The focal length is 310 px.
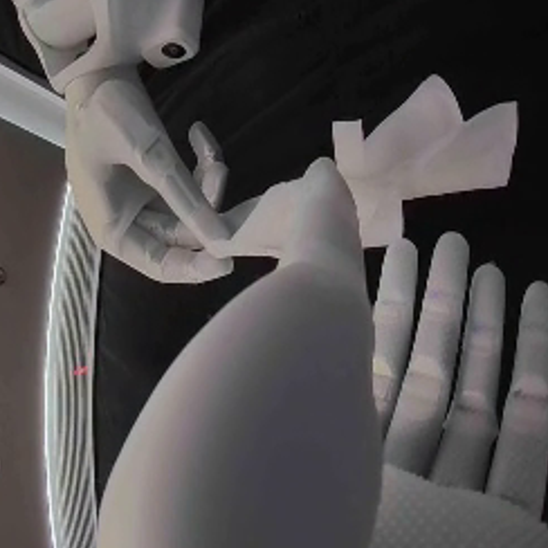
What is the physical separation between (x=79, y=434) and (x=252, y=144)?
127.5 centimetres

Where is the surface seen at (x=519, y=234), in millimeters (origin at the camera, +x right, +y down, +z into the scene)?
(392, -61, 393)

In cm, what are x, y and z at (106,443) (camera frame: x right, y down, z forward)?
(-78.5, 60.0, 121.7)

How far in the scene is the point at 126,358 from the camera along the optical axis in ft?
3.727

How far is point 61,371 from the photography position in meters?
1.198

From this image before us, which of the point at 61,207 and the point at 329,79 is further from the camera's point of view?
the point at 61,207

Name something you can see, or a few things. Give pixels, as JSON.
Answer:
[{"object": "mask", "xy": [421, 156]}]

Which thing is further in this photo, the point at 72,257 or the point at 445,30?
the point at 72,257

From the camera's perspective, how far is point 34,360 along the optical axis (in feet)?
3.619

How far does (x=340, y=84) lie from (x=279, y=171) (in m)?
0.220

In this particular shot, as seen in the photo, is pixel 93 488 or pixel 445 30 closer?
pixel 445 30

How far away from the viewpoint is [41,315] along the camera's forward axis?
116.0 centimetres

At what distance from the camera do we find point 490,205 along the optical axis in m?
0.430

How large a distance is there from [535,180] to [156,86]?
1.464 metres

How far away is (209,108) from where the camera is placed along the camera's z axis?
97.6 centimetres

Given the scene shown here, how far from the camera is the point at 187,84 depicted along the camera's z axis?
1114 millimetres

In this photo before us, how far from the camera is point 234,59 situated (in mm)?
935

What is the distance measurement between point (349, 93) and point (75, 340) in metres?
1.389
